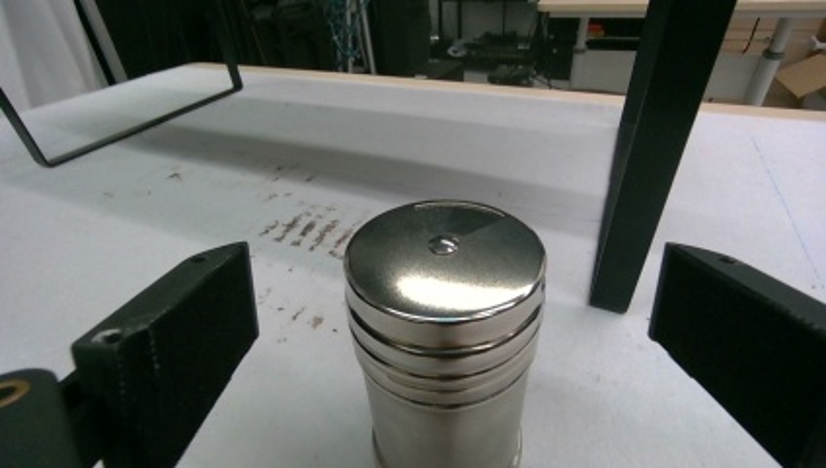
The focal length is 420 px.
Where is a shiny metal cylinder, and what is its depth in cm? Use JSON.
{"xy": [445, 322], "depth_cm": 7.1}
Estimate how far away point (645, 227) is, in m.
0.15
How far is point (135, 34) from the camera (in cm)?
168.3
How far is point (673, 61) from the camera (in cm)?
11.7
